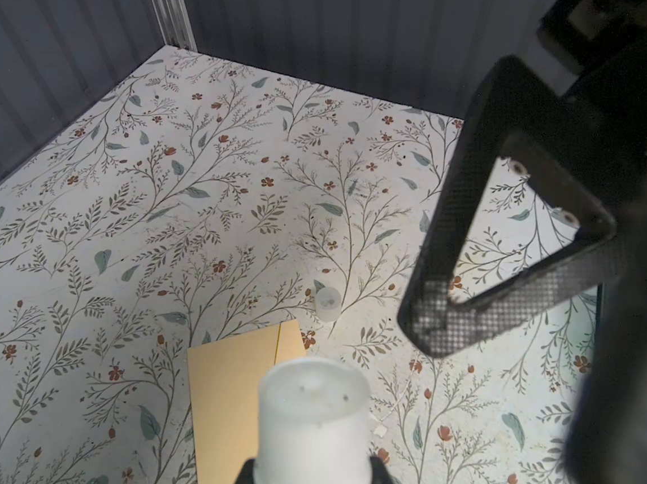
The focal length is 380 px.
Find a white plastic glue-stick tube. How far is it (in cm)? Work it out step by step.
Pixel: (312, 466)
Opposite edges: (253, 479), (370, 479)
Size in pixels = 370 - 253 = 117 px
True size ~ 2.3 cm
Distance from the camera = focal length * true size / size in pixels = 380 * 2.3 / 117 = 7.5 cm
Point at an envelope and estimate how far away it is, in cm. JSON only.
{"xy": [229, 363], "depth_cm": 35.7}
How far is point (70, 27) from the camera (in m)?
0.544
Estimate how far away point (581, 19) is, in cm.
10.5
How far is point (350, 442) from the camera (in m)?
0.070
